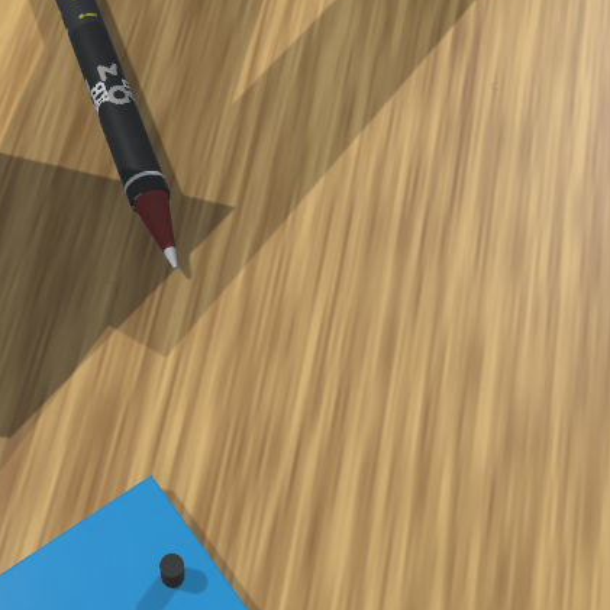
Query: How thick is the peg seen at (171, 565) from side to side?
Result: 0.6 centimeters
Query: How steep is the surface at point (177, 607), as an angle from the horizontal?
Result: 0 degrees
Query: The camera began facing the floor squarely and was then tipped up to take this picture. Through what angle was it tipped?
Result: 29 degrees
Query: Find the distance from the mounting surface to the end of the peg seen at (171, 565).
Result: 0.9 centimeters
